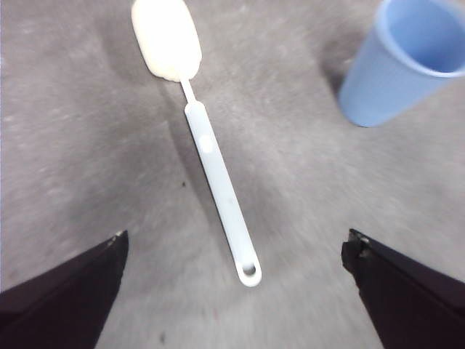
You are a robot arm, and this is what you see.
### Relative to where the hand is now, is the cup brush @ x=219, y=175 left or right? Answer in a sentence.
Relative to the end effector, the cup brush @ x=219, y=175 falls on the left.

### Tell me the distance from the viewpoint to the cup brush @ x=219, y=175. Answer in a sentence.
The range from the camera to the cup brush @ x=219, y=175 is 0.298 meters.

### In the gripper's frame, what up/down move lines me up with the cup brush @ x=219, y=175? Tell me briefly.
Go 0.034 meters down.

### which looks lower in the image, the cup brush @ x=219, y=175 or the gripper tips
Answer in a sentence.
The gripper tips are lower in the image.

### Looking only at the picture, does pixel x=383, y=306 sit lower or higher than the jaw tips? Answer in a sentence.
In the picture, pixel x=383, y=306 appears lower than the jaw tips.

